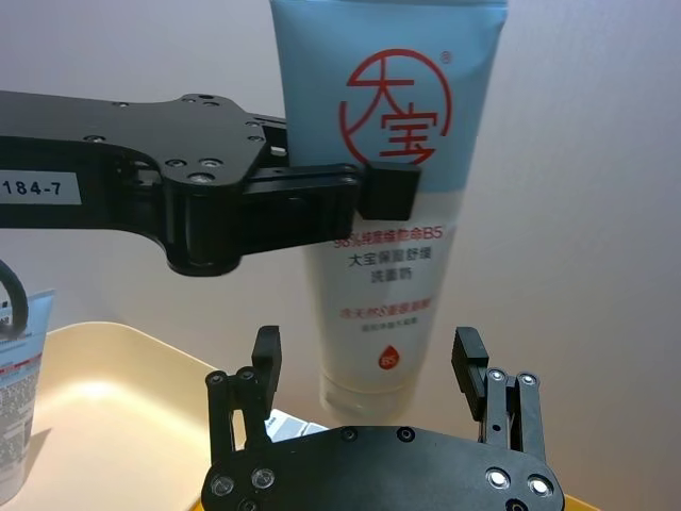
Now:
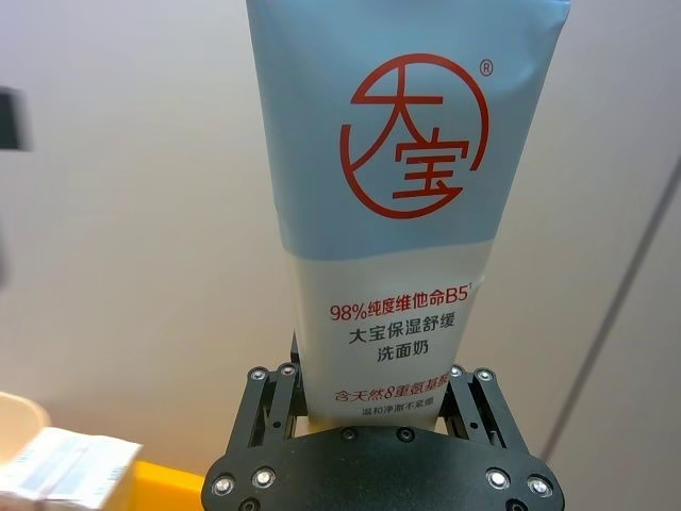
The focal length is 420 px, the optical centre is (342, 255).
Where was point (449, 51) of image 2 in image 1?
moved
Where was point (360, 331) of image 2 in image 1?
moved
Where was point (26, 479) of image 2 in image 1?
hidden
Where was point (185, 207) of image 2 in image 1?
hidden
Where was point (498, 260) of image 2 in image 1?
out of view
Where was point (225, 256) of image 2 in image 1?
hidden
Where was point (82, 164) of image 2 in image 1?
hidden
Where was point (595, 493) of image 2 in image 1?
out of view
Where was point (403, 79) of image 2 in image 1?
moved
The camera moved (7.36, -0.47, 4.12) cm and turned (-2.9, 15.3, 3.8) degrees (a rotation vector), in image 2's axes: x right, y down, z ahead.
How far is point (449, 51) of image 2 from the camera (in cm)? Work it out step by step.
Same point in image 1: it moved, so can't triangulate
Depth ≈ 8.6 cm
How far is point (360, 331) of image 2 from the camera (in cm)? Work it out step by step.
Same point in image 1: it moved, so can't triangulate
Depth ≈ 11.4 cm
